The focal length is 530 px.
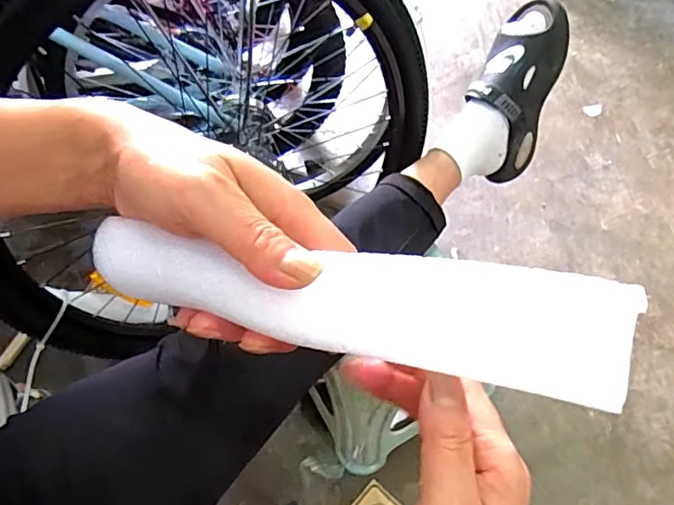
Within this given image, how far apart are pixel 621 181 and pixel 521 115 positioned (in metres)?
0.481

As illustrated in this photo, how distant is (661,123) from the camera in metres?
1.225

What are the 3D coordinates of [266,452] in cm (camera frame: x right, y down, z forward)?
(-10.7, 30.2, 79.3)

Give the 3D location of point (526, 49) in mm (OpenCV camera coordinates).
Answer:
(271, -289, 750)

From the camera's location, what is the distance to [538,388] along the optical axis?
0.203 meters

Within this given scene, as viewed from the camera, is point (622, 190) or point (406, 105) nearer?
point (406, 105)

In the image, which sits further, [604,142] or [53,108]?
[604,142]

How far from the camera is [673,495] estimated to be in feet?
2.420

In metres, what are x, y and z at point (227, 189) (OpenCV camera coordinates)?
(-0.049, -0.028, 0.232)

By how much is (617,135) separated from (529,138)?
531 mm

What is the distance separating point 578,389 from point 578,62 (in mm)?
1421

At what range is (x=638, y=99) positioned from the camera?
4.222 ft

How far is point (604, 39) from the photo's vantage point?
4.787 feet

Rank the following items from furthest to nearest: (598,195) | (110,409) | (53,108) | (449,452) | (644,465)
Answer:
(598,195)
(644,465)
(110,409)
(53,108)
(449,452)

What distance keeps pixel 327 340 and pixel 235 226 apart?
0.065 m

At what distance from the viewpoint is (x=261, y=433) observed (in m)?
0.572

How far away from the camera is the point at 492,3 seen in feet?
5.467

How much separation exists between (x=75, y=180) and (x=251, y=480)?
623mm

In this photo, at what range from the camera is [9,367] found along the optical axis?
0.906 metres

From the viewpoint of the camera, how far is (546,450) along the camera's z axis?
782 millimetres

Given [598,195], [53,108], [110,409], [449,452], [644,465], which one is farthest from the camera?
[598,195]

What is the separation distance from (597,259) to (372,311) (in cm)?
91.9

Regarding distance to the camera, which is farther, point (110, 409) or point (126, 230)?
point (110, 409)
